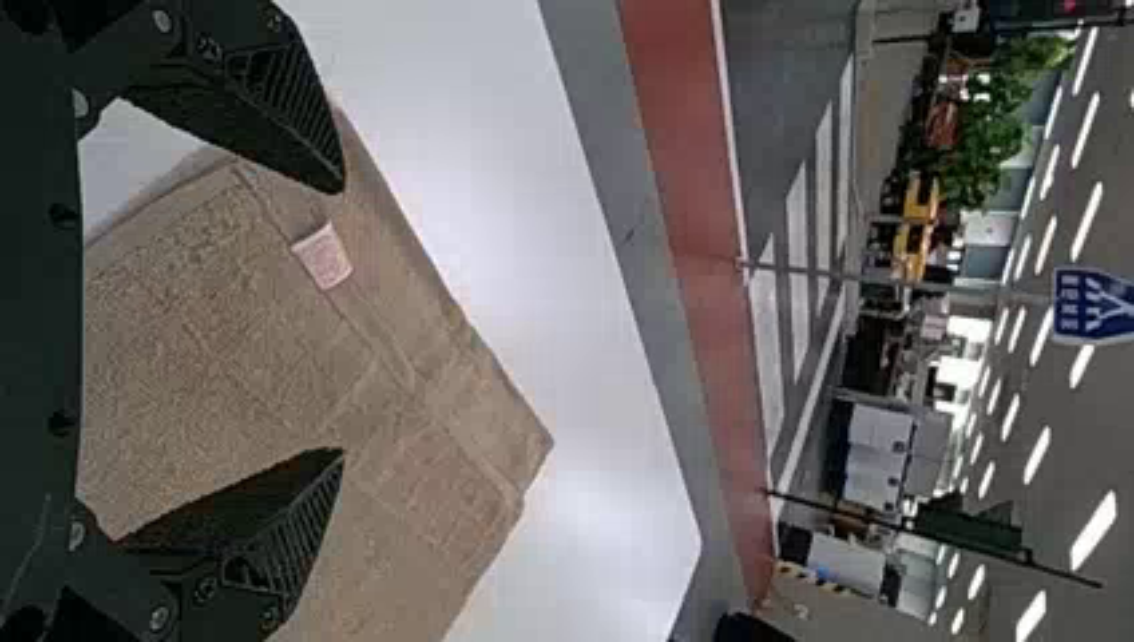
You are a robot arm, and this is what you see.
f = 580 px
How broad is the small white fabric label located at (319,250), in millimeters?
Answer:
21 millimeters
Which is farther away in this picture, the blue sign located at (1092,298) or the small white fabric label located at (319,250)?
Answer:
the blue sign
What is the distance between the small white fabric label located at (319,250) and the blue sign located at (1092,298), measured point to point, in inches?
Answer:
129.7 inches
